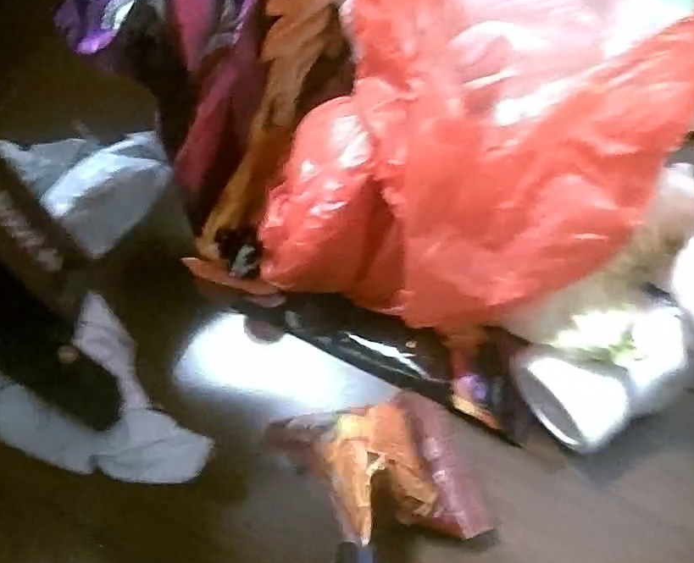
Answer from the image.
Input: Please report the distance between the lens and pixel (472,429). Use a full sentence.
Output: In camera coordinates, pixel (472,429) has a depth of 0.194 m.
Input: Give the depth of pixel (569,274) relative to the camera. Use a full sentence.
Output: The scene depth at pixel (569,274) is 0.155 m.
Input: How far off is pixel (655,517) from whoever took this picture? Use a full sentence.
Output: From where the picture was taken, pixel (655,517) is about 0.172 m away.
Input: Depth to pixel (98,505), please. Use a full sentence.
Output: From the lens, pixel (98,505) is about 0.197 m away.
